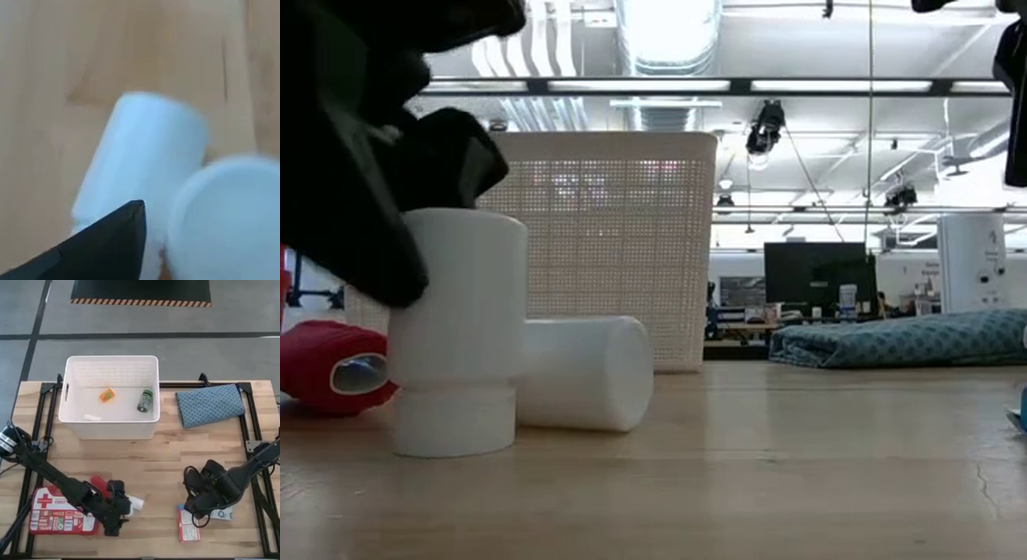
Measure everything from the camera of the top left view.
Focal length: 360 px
z offset the white roll at <137, 177> from the upright white bottle at <249, 238> ... 4 centimetres
Euclidean distance the spot at pixel <84, 137> to the upright white bottle at <249, 238> ... 11 centimetres
d(the spot at pixel <273, 204>, the spot at pixel <58, 61>) ... 14 centimetres
true distance the white roll at <137, 177> to the spot at pixel <51, 130> ... 7 centimetres
depth offset the spot at pixel <229, 74> relative to the spot at pixel <279, 241> ... 10 centimetres
the spot at pixel <84, 137> distance from viewpoint ... 17 centimetres
